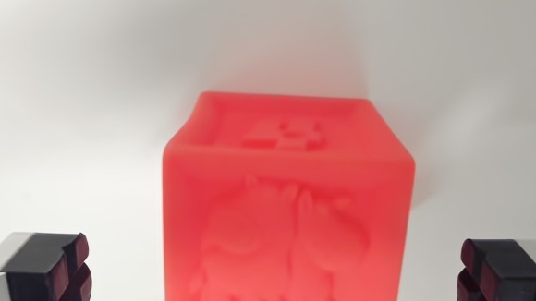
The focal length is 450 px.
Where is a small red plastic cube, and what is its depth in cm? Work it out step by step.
Location: (287, 188)
Endpoints: (164, 218), (408, 218)
Size in the image = 408 - 164 = 244 px
True size ≈ 5.5 cm
Distance from the camera = focal length · true size / size in the image = 450 · 5.5 / 244 = 10.1 cm
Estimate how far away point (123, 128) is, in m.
0.148
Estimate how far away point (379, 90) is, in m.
0.144
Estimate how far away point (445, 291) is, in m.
0.165
